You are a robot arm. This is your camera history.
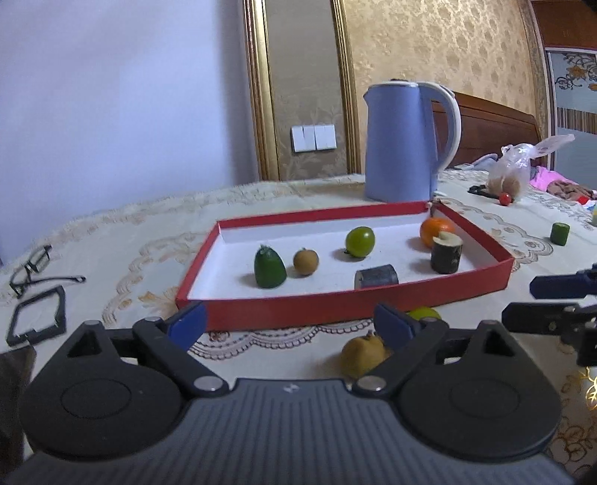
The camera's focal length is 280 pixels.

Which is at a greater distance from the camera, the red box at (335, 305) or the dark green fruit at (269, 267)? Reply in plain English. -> For the red box at (335, 305) versus the dark green fruit at (269, 267), the deeper object is the dark green fruit.
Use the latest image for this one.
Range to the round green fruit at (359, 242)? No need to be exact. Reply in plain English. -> The round green fruit at (359, 242) appears at a camera distance of 30 centimeters.
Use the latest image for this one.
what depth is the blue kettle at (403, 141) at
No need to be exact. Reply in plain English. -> The estimated depth of the blue kettle at (403, 141) from the camera is 45 centimeters.
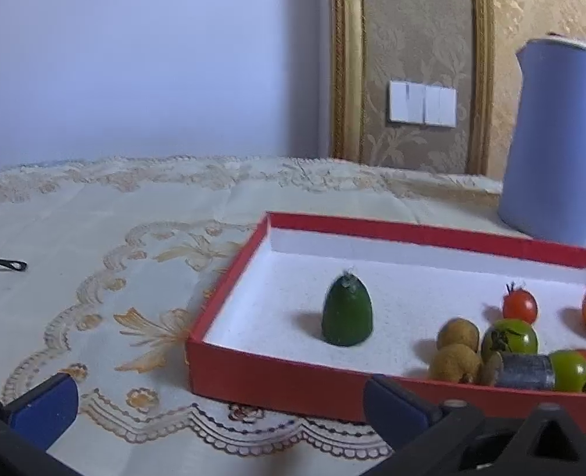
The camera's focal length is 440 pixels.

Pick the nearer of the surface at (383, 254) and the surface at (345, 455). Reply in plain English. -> In the depth comparison of the surface at (383, 254) and the surface at (345, 455), the closer one is the surface at (345, 455).
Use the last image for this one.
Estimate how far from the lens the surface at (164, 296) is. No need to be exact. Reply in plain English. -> The surface at (164, 296) is at a depth of 29 centimeters.
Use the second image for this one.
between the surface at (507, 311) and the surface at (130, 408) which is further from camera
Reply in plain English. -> Depth comparison of the surface at (507, 311) and the surface at (130, 408): the farther is the surface at (507, 311).
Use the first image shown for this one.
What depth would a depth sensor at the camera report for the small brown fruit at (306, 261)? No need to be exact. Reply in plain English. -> Looking through the camera, the small brown fruit at (306, 261) is about 28 centimeters away.
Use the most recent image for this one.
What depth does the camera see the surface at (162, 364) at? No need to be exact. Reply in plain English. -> By my estimate, the surface at (162, 364) is 22 centimeters from the camera.
